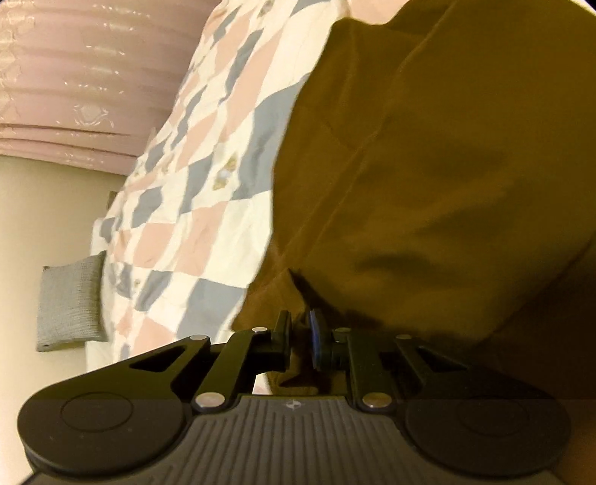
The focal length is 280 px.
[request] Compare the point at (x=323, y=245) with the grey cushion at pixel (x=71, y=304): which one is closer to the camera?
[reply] The point at (x=323, y=245).
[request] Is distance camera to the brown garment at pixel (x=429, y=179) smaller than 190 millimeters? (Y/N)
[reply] Y
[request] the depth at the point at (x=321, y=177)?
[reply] Close to 202 millimeters.
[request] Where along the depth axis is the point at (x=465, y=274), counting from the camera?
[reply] Its depth is about 107 millimeters.
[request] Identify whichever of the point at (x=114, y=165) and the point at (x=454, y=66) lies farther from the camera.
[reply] It would be the point at (x=114, y=165).
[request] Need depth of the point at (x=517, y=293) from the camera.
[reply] The depth is 90 millimeters.
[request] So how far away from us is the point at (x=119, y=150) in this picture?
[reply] That's 1416 millimeters.
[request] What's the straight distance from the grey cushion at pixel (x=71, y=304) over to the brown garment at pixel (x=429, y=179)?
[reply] About 1272 millimeters apart.
